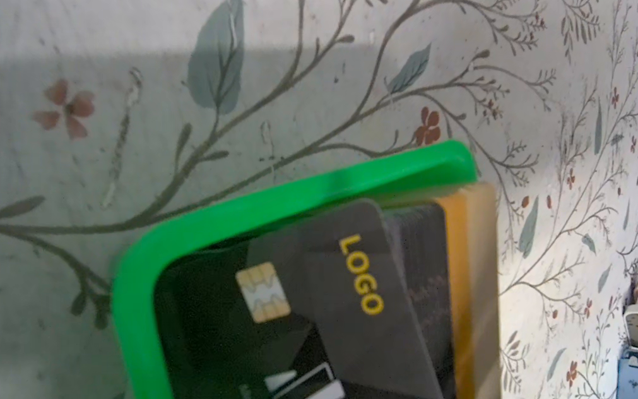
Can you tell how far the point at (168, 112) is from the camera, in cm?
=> 10.1 centimetres
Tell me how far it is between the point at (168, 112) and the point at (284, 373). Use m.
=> 0.062 metres
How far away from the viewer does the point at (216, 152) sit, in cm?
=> 10.9 centimetres
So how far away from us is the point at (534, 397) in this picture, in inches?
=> 10.2 inches
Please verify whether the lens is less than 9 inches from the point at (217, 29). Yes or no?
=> yes
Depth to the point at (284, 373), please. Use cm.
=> 8.7 centimetres
